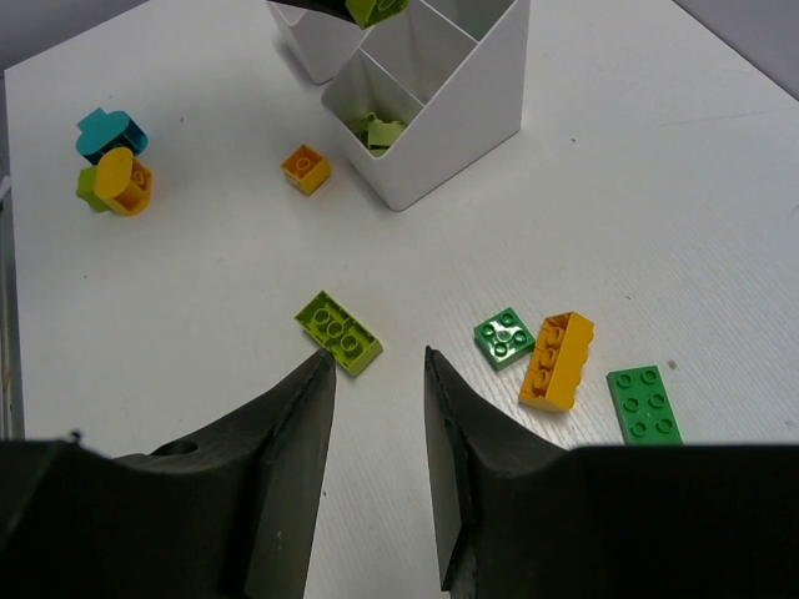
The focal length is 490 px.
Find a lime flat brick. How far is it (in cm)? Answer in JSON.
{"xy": [338, 333], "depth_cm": 37.8}
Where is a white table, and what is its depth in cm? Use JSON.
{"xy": [699, 187], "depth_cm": 38.1}
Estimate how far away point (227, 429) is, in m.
0.086
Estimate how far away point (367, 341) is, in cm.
36.8
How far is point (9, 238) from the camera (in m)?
0.514
